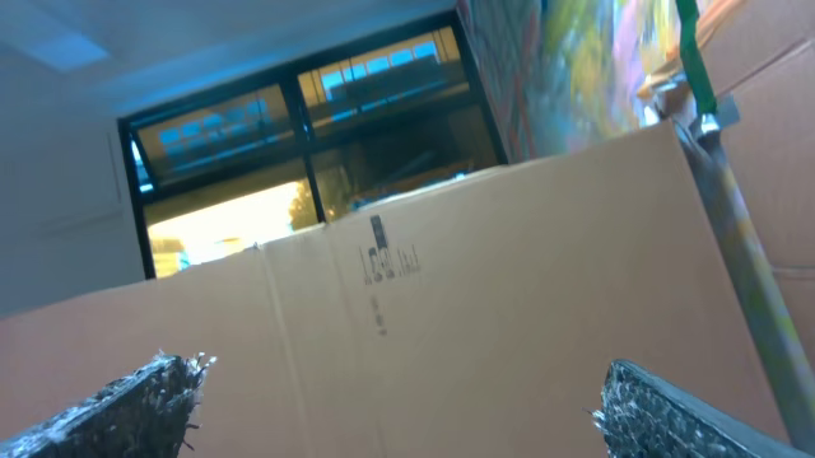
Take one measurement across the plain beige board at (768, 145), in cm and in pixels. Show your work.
Real size ~ 31.2 cm
Endpoints: (768, 68), (768, 258)
Apparent size = 258 - 68 = 190 px
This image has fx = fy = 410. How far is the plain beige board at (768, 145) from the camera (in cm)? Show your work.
Distance = focal length * real size / apparent size = 410 * 31.2 / 190 = 67.3 cm
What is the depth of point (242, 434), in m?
0.796
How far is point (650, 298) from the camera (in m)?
0.727
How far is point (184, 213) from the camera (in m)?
3.003
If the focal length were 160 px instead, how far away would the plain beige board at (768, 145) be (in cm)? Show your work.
Distance = focal length * real size / apparent size = 160 * 31.2 / 190 = 26.3 cm
